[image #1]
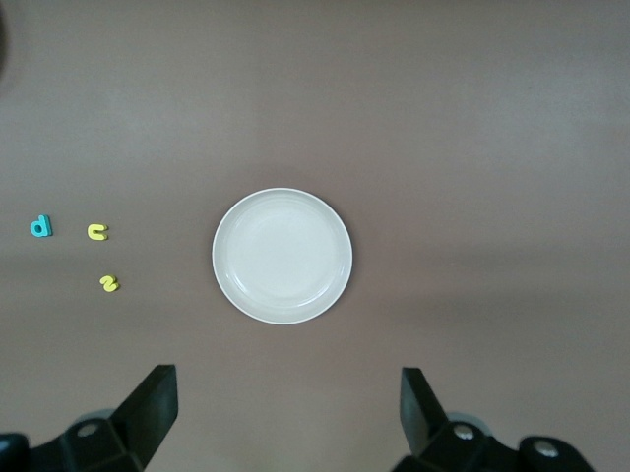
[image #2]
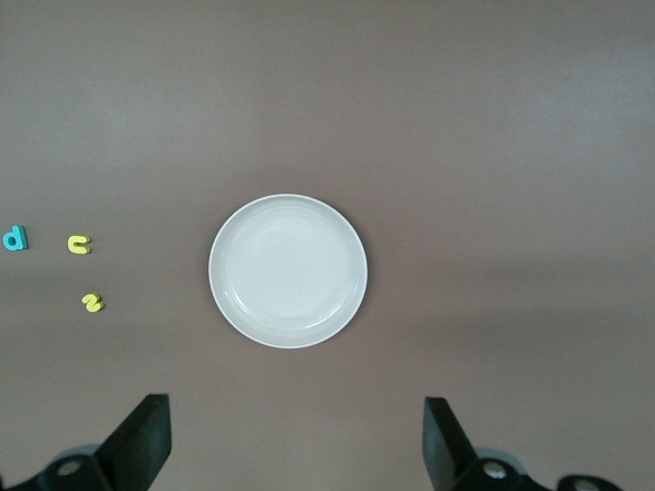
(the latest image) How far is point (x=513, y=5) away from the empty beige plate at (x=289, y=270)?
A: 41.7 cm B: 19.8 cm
A
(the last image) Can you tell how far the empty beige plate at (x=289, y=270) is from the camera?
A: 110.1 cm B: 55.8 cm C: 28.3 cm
B
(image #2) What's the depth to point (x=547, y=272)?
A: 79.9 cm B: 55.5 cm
B
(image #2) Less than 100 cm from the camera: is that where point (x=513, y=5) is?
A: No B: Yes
B
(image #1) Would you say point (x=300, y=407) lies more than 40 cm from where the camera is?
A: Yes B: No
A
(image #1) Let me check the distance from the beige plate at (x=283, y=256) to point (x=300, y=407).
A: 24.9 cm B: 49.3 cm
A
